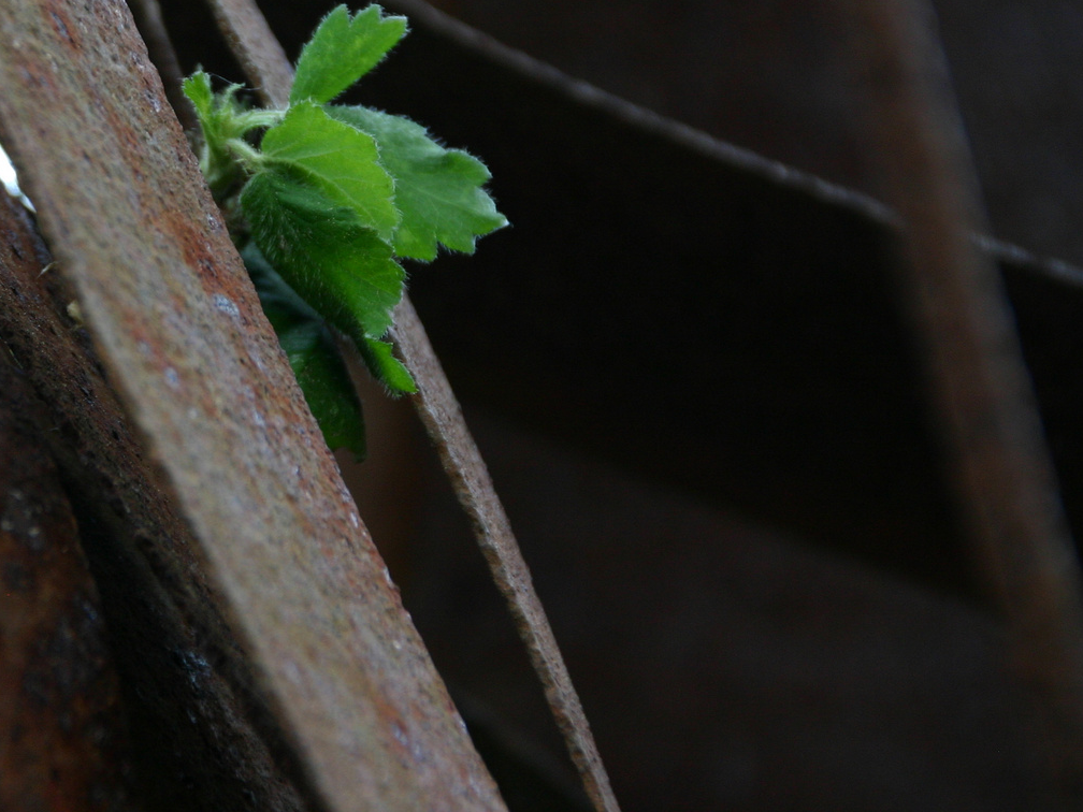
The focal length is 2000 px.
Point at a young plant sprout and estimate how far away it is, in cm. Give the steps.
Position in the image: (337, 208)
Endpoints: (319, 25), (361, 455)
Span in pixels = sqrt((361 - 319)^2 + (455 - 25)^2) = 432 px
Real span: about 6.9 cm
Depth = focal length * real span / span in pixels = 2000 * 6.9 / 432 = 31.9 cm
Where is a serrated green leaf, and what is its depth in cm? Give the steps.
Position in the image: (309, 357)
Endpoints: (248, 242), (363, 455)
Span in pixels = sqrt((363 - 248)^2 + (455 - 242)^2) = 242 px
Real span: about 3.9 cm
Depth = focal length * real span / span in pixels = 2000 * 3.9 / 242 = 32.2 cm
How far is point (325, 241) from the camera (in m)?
0.310
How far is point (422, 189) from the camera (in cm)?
32.7
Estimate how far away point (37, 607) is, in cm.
26.1
